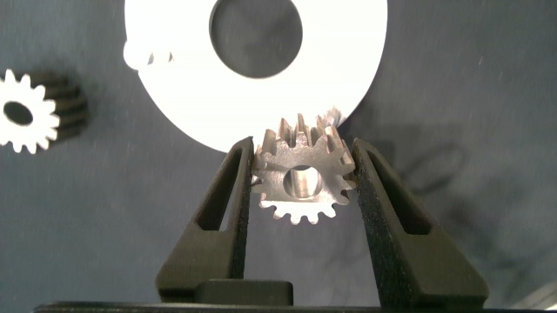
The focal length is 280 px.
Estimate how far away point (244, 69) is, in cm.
15.9
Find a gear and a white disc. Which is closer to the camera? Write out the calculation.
Gear: pixel (319, 169), depth ~ 11.0 cm
White disc: pixel (223, 105), depth ~ 16.2 cm
Compare the depths: 11.0 < 16.2
Closer: gear
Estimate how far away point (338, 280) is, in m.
0.213
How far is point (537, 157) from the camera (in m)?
0.178
